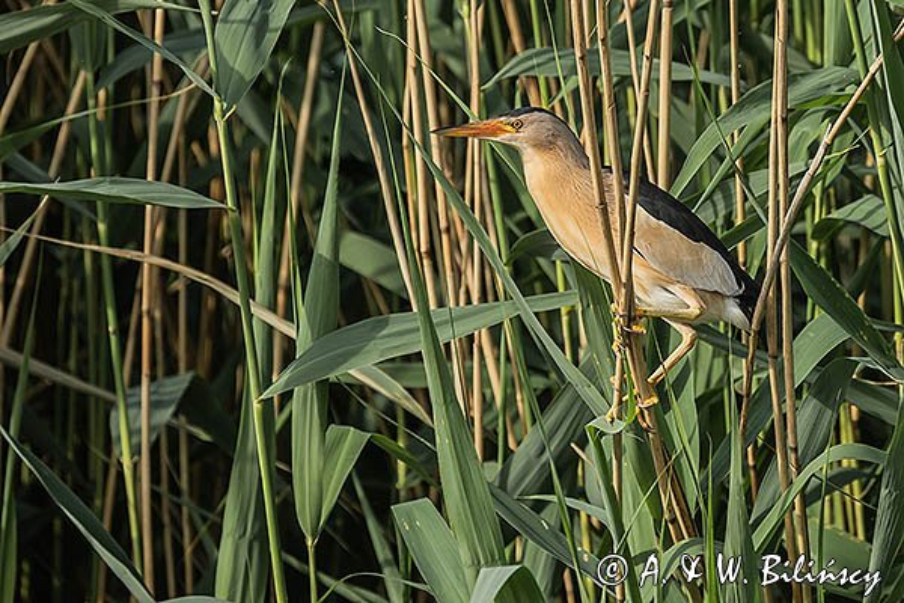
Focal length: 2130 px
How long do you think the narrow grass blade at [311, 330] is? Answer: 0.31 metres
is the narrow grass blade at [311, 330] over 0.01 metres wide Answer: yes
